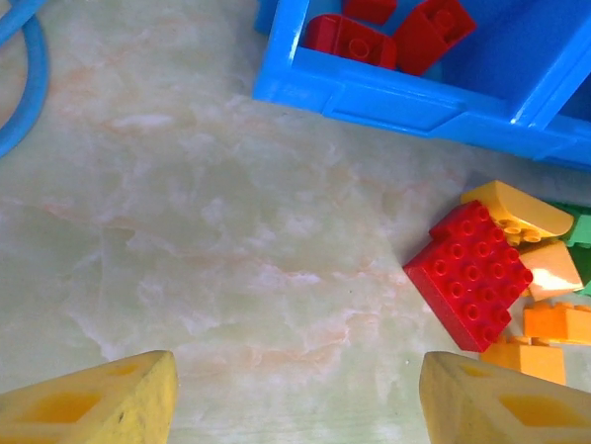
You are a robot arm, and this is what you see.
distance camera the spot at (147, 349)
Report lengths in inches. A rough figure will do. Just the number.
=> 7
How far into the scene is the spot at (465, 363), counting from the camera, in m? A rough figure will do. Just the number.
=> 0.08
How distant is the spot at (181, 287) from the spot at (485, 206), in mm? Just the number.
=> 191
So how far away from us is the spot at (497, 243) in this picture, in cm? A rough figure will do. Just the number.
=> 24
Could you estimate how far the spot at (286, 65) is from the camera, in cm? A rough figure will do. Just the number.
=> 18
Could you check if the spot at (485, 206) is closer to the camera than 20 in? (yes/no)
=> Yes.
